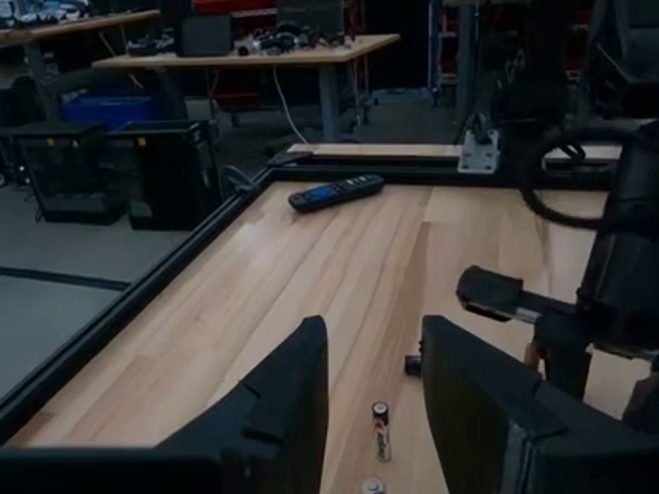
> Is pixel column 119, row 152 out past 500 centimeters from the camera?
nope
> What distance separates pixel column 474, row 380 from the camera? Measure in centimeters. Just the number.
7.4
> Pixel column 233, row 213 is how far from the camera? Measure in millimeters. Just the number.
683
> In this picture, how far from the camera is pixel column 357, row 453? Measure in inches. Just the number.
13.1
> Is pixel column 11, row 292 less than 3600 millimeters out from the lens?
yep
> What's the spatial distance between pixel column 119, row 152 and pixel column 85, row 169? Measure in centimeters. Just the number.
25.6
